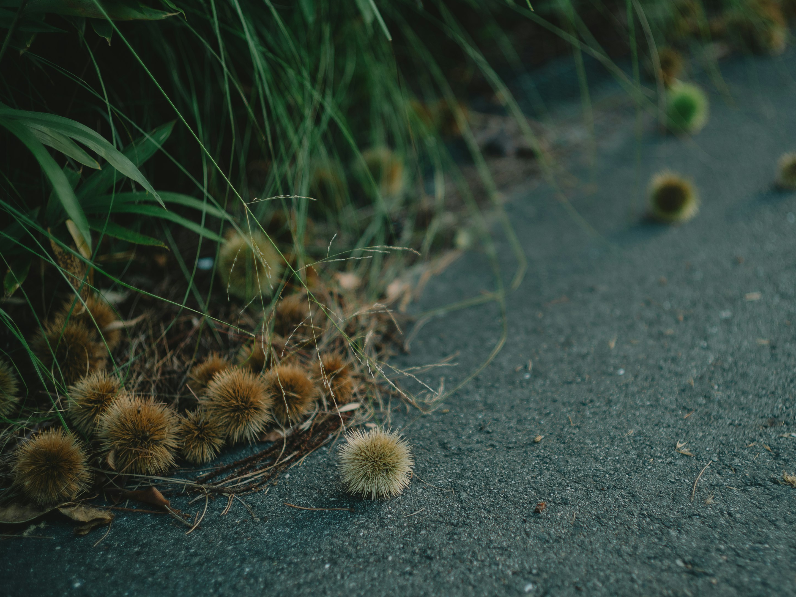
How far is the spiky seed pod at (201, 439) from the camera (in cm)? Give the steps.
Edge pixels: (199, 407), (199, 464)
Physical span ≈ 4.5 cm
Span in pixels = 464 - 407 = 57 px
Focal length ≈ 1210 px
Distance from the camera = focal length · physical span / span in pixels = 1210 · 4.5 / 57 = 95.5 cm
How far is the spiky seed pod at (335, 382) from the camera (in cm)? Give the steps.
Edge pixels: (333, 352), (333, 404)
Physical span ≈ 4.4 cm
Span in pixels = 404 - 352 = 52 px
Distance from the camera = focal length · physical span / span in pixels = 1210 · 4.4 / 52 = 102.4 cm
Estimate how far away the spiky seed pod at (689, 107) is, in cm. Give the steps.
Edge pixels: (678, 80), (678, 134)
Physical span ≈ 6.2 cm
Span in pixels = 134 - 80 = 54 px
Distance from the camera = focal length · physical span / span in pixels = 1210 · 6.2 / 54 = 138.9 cm
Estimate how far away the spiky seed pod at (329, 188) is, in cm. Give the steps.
Edge pixels: (327, 159), (327, 216)
Physical span ≈ 5.9 cm
Span in pixels = 216 - 159 = 57 px
Distance from the camera = focal length · physical span / span in pixels = 1210 · 5.9 / 57 = 125.2 cm
